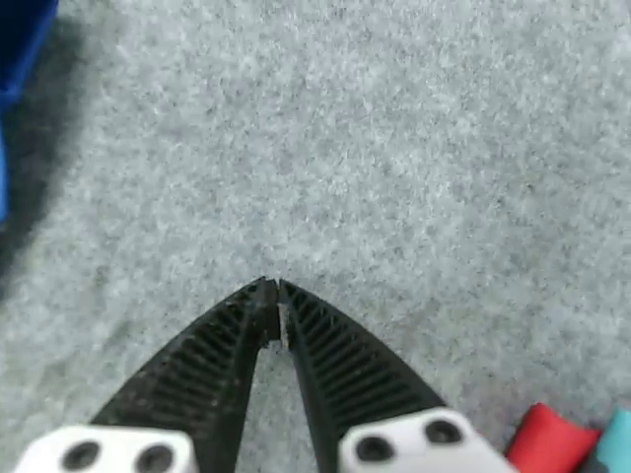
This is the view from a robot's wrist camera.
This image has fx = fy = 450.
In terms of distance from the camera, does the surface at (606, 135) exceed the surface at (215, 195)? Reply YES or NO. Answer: YES
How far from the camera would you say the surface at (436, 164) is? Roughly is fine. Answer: Around 6 in
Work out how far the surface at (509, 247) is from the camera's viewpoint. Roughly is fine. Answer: Around 6 in
